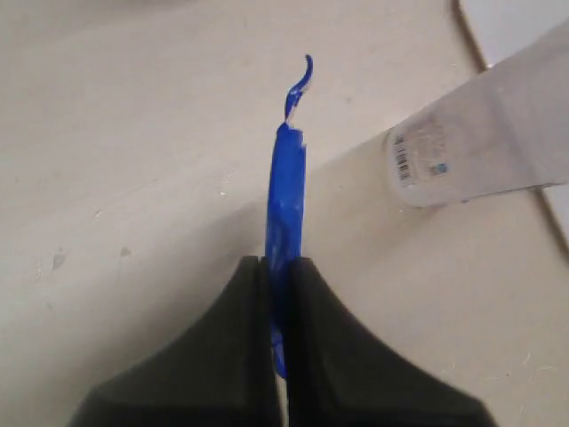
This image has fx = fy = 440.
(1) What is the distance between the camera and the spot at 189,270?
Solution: 10.3 inches.
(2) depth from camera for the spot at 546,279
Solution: 13.1 inches.
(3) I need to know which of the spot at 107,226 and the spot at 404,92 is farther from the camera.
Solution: The spot at 404,92.
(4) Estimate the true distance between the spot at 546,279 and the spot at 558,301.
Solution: 0.7 inches.
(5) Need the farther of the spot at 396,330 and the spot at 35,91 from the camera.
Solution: The spot at 396,330.
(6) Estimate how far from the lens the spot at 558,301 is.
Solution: 13.1 inches.
